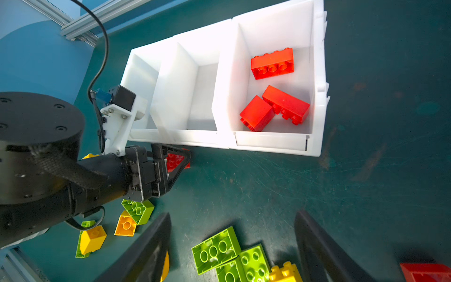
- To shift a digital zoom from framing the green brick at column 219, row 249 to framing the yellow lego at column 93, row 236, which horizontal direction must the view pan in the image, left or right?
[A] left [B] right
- [A] left
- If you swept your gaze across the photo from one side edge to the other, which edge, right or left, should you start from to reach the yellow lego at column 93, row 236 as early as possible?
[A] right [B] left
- [B] left
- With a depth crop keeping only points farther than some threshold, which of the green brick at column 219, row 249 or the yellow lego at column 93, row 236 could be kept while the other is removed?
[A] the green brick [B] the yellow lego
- [B] the yellow lego
